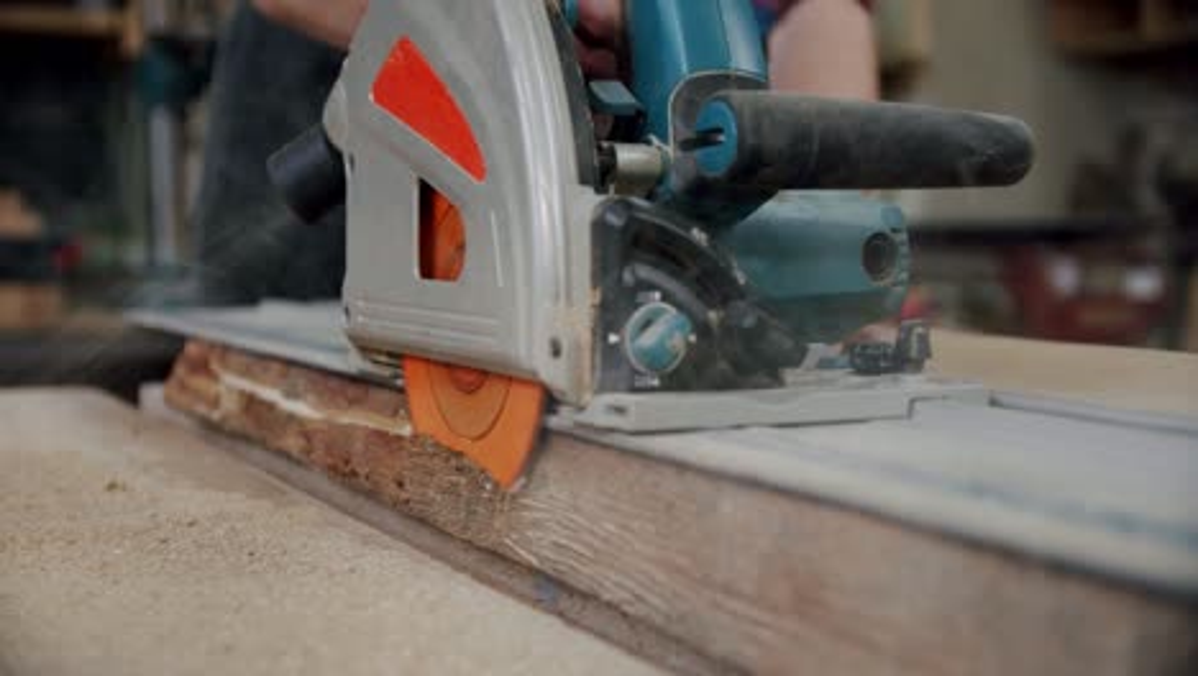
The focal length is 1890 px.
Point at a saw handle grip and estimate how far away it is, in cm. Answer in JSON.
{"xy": [853, 144], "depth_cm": 66.8}
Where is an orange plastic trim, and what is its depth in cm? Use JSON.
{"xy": [426, 106], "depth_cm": 73.2}
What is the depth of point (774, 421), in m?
0.682
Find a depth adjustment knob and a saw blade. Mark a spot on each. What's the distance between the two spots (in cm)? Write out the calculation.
Depth adjustment knob: pixel (659, 339), depth ≈ 67.0 cm
Saw blade: pixel (459, 387), depth ≈ 74.1 cm
Difference across the image ≈ 7.9 cm
Depth difference = 74.1 - 67.0 = 7.1 cm
Total distance = sqrt(difference across the image^2 + depth difference^2) = sqrt(7.9^2 + 7.1^2) = 10.6 cm
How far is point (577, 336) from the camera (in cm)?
66.9
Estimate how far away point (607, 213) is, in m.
0.661
